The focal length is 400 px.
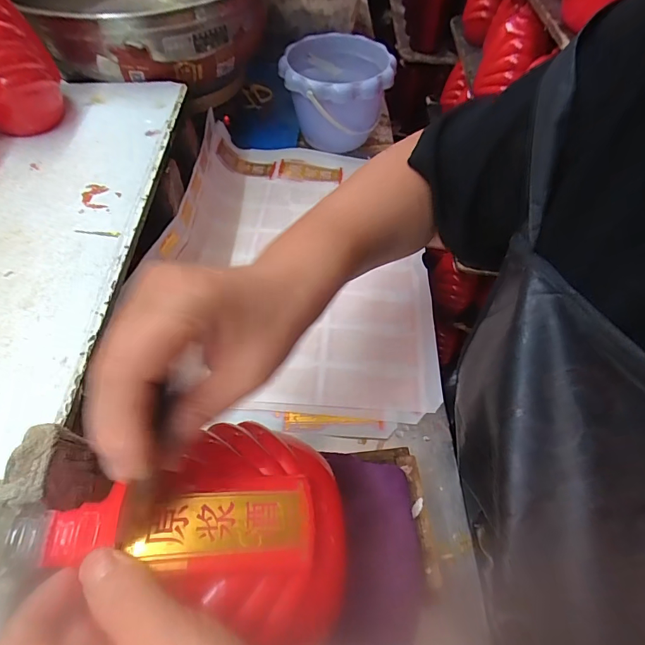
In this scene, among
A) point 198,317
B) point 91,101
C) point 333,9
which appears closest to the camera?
point 198,317

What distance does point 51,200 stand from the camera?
0.363 meters

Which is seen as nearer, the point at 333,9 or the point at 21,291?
the point at 21,291

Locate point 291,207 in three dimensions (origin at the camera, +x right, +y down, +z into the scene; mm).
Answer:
(-42, -157, 554)

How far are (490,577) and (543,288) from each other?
222 millimetres

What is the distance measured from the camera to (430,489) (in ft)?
1.160

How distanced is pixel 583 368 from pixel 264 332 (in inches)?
6.53

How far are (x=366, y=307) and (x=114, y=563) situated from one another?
334mm

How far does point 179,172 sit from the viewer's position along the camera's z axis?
1.420 ft

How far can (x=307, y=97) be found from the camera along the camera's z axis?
1.766ft

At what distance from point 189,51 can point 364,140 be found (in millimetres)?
274

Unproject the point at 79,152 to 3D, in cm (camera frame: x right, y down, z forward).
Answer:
(-24.1, -16.9, 40.1)

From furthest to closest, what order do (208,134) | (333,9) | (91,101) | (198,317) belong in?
(333,9), (208,134), (91,101), (198,317)

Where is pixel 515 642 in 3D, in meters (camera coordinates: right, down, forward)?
(0.136, 0.225, 0.283)

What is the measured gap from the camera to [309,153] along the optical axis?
2.008ft

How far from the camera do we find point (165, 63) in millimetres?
462

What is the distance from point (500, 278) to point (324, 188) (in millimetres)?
366

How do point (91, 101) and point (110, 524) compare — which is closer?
point (110, 524)

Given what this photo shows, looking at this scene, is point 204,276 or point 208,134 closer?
point 204,276

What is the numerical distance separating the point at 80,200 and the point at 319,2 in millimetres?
661

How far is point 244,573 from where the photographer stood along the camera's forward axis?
0.631ft

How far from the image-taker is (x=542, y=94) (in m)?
0.239

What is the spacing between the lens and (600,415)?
7.97 inches
